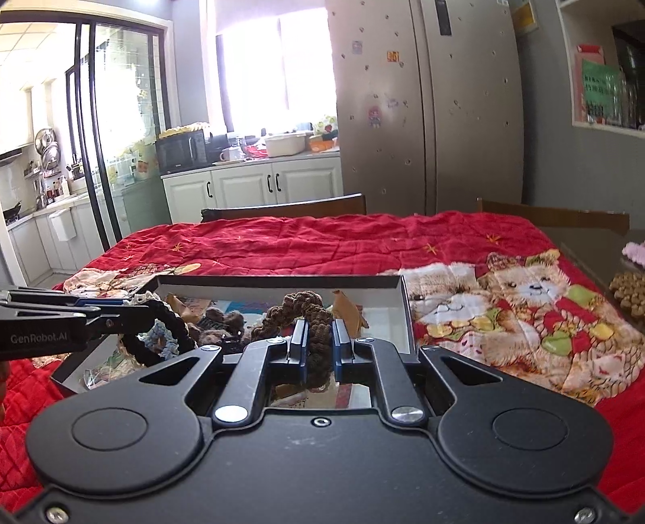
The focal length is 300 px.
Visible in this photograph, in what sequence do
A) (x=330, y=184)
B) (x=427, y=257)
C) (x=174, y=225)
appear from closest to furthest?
(x=427, y=257)
(x=174, y=225)
(x=330, y=184)

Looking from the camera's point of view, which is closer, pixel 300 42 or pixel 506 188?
pixel 506 188

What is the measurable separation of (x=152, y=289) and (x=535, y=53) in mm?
1651

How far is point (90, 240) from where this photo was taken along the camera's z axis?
2.125 metres

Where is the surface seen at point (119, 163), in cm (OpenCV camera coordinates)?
(-142.3, -63.5, 171.4)

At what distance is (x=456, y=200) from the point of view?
51.38 inches

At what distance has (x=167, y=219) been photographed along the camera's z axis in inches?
85.83

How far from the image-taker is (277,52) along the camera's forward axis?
1897 millimetres

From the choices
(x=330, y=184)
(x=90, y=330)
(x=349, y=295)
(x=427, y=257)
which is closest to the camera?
(x=90, y=330)

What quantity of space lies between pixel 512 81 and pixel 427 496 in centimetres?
157.0

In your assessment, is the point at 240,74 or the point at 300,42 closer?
the point at 300,42

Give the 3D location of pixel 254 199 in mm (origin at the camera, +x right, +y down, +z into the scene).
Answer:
(-428, -351, 1892)

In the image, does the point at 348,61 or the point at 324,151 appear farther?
the point at 324,151

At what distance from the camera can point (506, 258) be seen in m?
0.378

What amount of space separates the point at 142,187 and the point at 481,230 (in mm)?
2244

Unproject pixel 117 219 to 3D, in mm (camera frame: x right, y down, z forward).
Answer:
(-1346, -225, 1652)

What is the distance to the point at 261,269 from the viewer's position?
1.452 ft

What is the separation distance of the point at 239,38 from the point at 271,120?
78.1cm

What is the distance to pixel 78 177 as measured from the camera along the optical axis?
2.592 meters

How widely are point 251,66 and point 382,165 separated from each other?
4.882 ft

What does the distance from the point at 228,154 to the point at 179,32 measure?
4.274ft

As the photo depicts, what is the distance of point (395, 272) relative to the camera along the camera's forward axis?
393 millimetres

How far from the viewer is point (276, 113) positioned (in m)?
2.096
